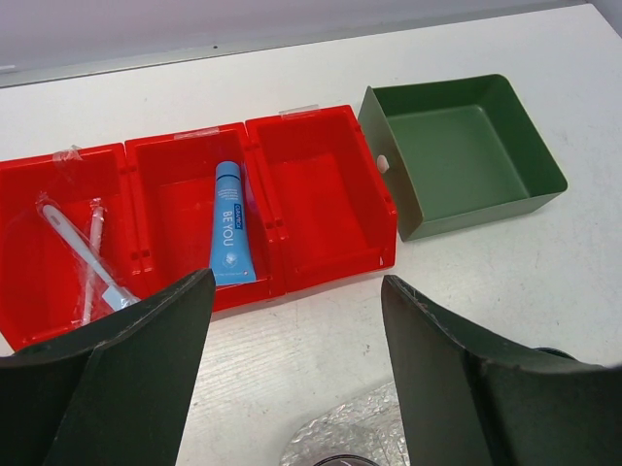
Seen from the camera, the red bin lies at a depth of thirty-eight centimetres.
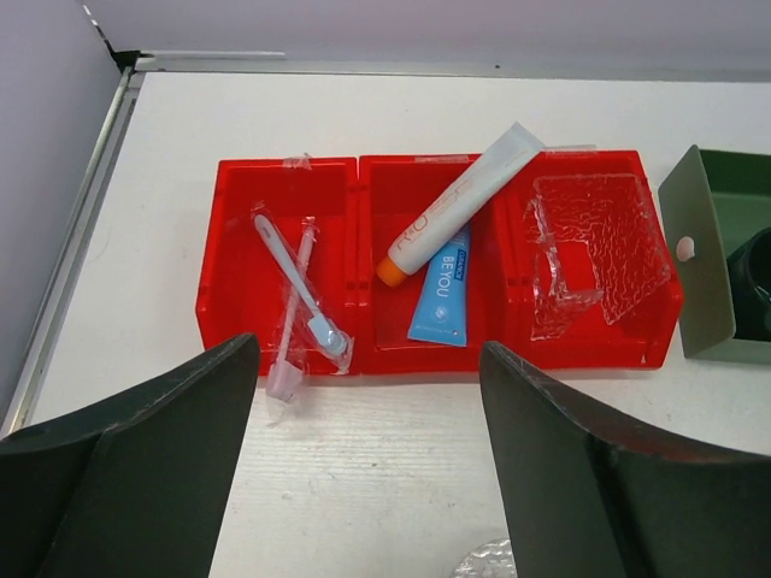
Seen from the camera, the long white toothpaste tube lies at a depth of thirty-eight centimetres.
